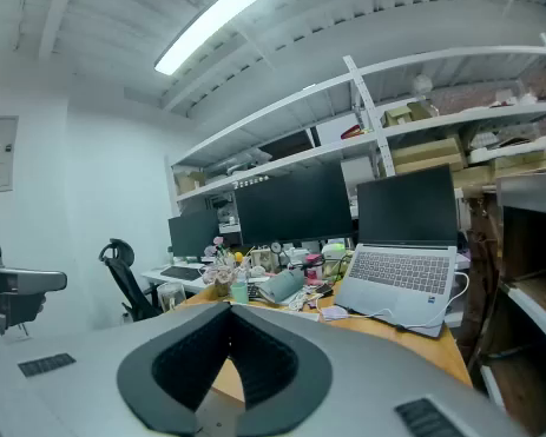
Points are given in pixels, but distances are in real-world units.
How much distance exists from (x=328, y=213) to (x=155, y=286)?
142.5cm

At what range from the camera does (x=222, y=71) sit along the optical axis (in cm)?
165.6

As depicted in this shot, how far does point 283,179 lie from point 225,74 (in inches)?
72.55

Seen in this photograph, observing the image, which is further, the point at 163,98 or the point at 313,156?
the point at 163,98

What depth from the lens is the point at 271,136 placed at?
170.4 centimetres

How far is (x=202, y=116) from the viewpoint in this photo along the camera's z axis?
6.805ft

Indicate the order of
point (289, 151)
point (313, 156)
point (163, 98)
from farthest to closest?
point (289, 151)
point (163, 98)
point (313, 156)

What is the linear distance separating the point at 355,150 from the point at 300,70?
1.15m

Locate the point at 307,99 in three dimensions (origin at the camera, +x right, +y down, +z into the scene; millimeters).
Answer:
(271, -836, 1137)

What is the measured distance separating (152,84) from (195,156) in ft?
3.62

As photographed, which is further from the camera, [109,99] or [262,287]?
[109,99]

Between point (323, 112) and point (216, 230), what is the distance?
1326 millimetres

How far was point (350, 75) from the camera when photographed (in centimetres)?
91.0

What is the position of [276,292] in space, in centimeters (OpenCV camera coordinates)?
(1.9, 27.6, 64.0)

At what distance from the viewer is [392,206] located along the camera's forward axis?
56.9cm

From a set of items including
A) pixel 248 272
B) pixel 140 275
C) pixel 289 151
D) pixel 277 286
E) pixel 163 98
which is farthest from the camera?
pixel 289 151

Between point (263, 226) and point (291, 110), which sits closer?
point (263, 226)

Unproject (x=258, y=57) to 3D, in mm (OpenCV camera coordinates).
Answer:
(-73, -1822, 1594)

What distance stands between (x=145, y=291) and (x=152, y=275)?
0.16m

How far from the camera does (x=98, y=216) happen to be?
102.3 centimetres

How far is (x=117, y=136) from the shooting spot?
1201 millimetres

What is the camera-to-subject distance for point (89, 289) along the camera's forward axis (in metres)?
0.86

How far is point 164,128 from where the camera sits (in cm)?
172.1
